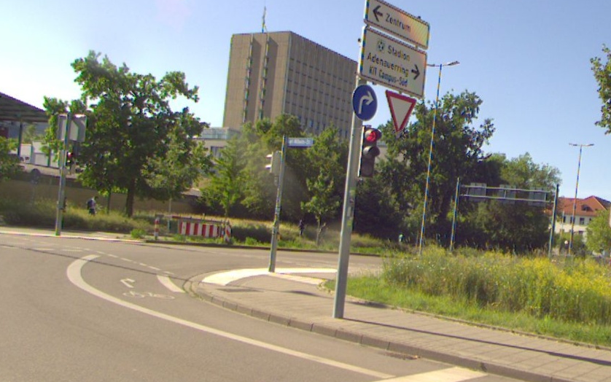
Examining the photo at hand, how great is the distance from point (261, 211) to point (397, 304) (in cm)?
6322

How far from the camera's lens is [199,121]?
56008mm

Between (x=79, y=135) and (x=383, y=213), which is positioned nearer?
(x=79, y=135)

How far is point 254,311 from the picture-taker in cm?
1248

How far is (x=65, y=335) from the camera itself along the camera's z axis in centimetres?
889

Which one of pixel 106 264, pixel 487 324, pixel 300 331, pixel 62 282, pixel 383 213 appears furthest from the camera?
pixel 383 213

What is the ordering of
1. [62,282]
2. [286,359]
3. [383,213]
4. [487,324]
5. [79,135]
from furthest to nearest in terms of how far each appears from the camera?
[383,213] → [79,135] → [62,282] → [487,324] → [286,359]

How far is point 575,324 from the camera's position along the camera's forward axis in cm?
1252

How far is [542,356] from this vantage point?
1012 centimetres

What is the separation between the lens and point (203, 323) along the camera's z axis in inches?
438

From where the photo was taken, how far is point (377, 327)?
11.5 meters

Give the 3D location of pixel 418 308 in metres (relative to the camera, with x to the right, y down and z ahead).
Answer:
(2.17, 2.17, 13.57)

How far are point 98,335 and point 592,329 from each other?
801 centimetres

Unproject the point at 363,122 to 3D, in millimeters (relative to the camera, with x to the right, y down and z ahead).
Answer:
(989, -1106, 12201)

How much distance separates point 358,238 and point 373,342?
63.9 metres

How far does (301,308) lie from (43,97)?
45429 mm

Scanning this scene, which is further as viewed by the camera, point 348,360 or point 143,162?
point 143,162

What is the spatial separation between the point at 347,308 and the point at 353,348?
11.2ft

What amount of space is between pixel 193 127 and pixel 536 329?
152 feet

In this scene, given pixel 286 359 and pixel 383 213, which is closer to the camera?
pixel 286 359

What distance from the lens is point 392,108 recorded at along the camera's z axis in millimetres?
12494

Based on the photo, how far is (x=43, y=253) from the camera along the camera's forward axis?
1876 centimetres

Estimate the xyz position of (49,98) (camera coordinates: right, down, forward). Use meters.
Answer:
(-17.93, -6.18, 55.54)
